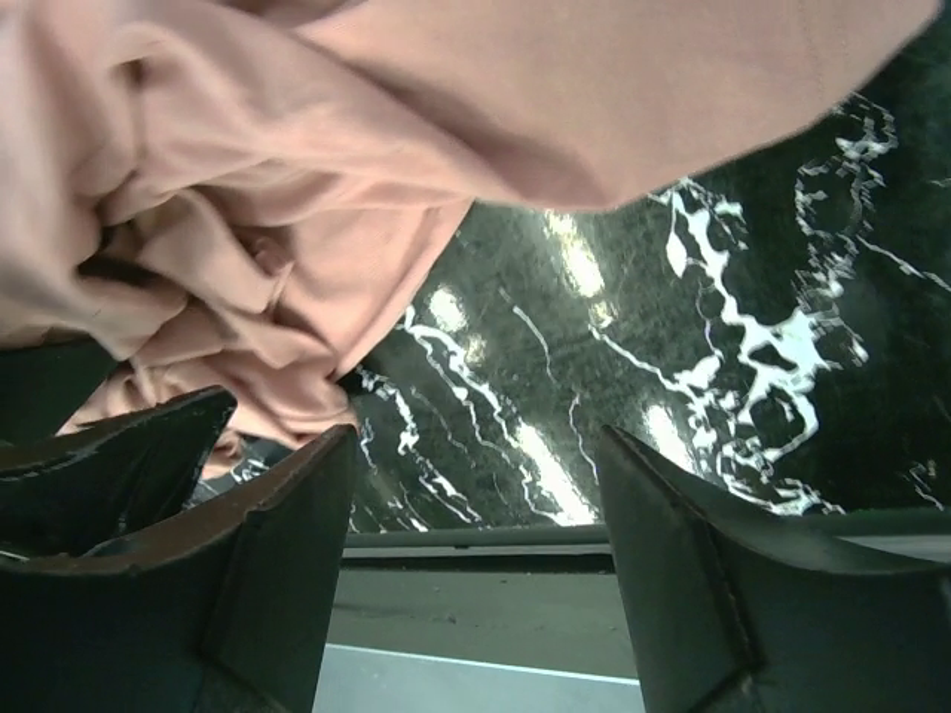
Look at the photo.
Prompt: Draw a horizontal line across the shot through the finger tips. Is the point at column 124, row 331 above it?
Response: Yes.

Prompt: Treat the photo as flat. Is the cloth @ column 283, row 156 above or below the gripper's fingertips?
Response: Above.

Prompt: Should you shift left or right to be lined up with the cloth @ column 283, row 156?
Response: Left.

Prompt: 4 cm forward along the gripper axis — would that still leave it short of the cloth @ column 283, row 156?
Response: Yes.

